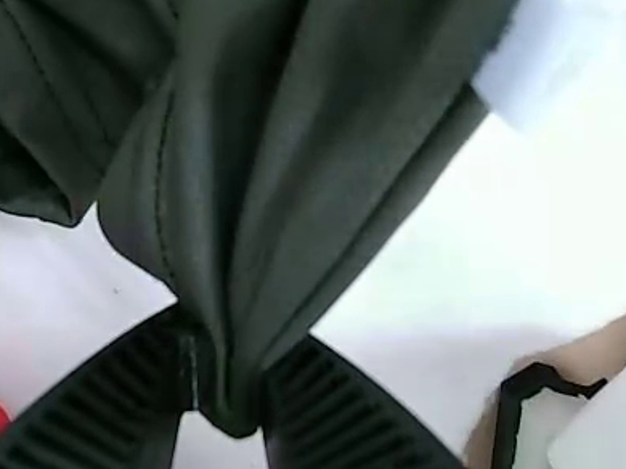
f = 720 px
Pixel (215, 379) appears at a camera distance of 12cm.
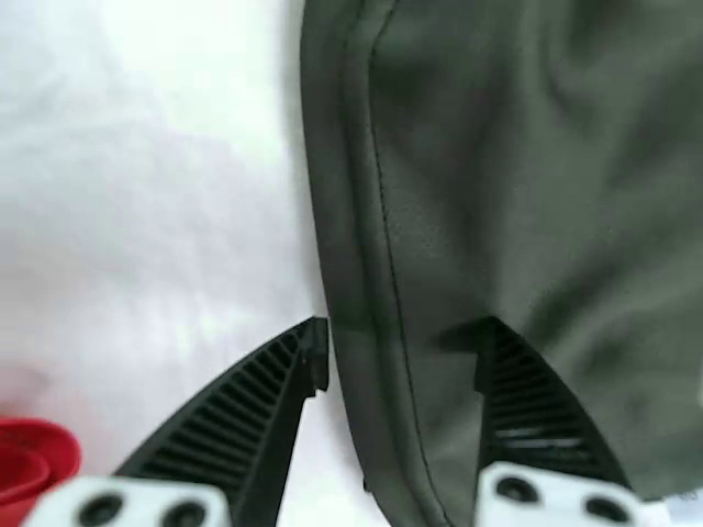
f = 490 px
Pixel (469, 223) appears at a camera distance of 12cm.
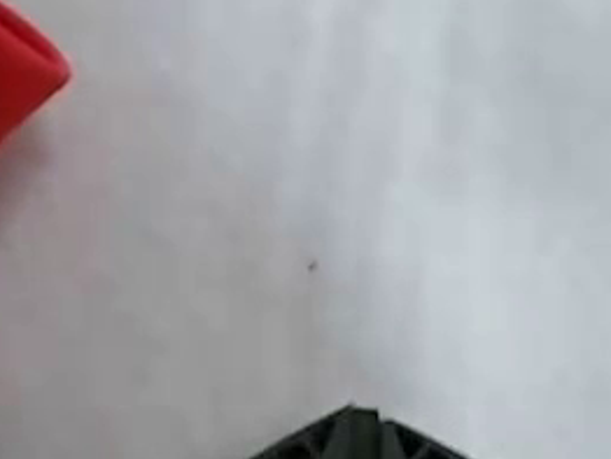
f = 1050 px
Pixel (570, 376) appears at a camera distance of 14cm.
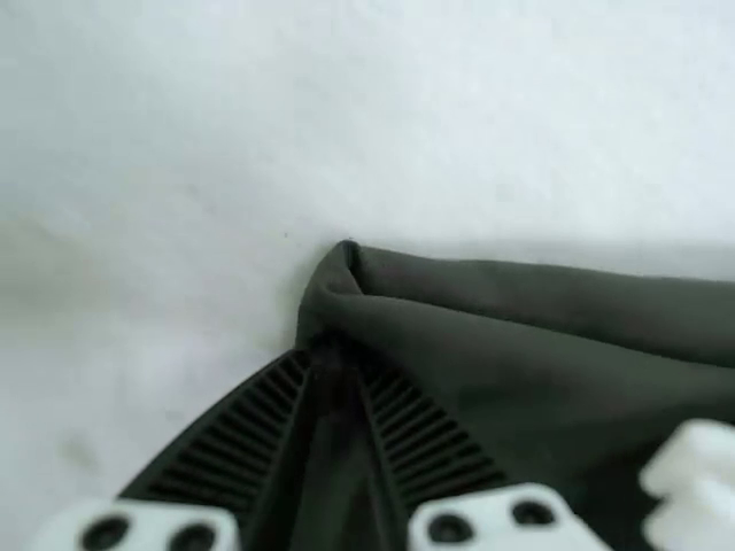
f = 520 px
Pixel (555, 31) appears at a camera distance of 11cm.
